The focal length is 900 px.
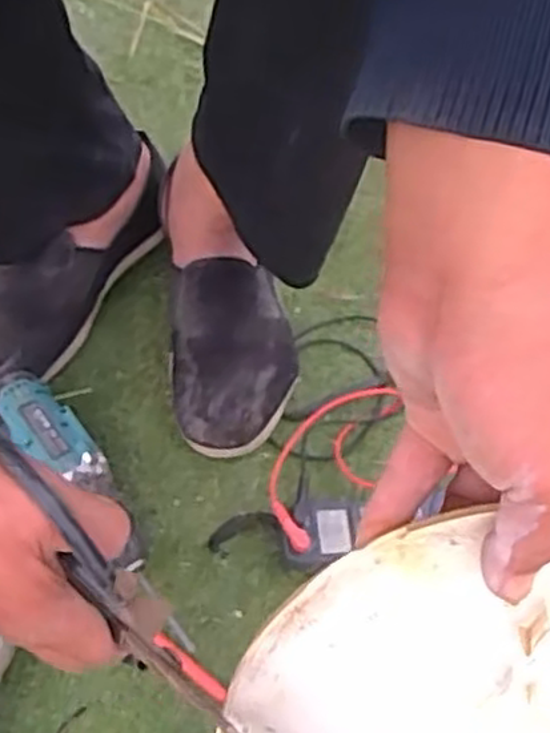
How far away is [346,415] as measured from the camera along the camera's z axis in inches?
29.86

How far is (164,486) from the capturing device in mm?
700

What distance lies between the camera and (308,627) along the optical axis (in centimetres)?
34.7

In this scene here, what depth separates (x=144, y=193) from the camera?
77.3 cm

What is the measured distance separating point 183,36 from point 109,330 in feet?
1.323

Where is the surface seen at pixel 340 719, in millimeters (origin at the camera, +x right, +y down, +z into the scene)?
(27, 145, 357)

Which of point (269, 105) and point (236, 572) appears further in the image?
point (236, 572)

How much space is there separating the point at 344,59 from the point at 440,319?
221 millimetres

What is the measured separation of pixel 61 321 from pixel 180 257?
4.35 inches

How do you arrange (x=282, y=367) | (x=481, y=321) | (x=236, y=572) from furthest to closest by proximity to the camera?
(x=282, y=367) > (x=236, y=572) > (x=481, y=321)

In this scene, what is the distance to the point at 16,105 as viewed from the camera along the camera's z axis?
23.53 inches

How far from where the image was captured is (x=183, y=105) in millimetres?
974

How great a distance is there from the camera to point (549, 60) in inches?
10.57

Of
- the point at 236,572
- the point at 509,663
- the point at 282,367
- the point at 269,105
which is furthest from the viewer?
the point at 282,367

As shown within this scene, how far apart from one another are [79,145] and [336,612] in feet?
1.475

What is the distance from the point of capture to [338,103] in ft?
1.578

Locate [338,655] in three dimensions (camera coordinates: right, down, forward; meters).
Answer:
(0.026, 0.115, 0.348)

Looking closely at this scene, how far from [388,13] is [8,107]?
369 mm

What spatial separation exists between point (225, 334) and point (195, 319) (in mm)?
27

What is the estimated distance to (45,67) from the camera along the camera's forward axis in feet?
1.984

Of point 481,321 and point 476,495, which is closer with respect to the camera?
point 481,321

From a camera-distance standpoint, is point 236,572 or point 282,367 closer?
point 236,572

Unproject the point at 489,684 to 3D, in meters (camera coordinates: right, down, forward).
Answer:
(0.082, 0.122, 0.338)
